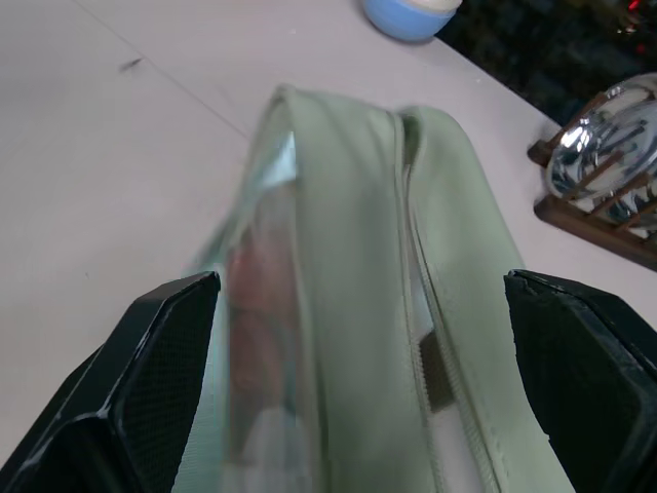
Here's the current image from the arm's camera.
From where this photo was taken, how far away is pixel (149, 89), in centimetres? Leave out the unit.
34.6

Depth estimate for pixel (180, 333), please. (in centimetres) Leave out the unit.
7.8

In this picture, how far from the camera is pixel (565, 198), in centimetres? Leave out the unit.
44.5

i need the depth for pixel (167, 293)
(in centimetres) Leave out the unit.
8.1

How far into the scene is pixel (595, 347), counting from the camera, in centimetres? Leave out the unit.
6.5

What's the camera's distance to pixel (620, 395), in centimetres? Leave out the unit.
6.0

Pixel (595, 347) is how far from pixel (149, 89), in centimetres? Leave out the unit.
37.1

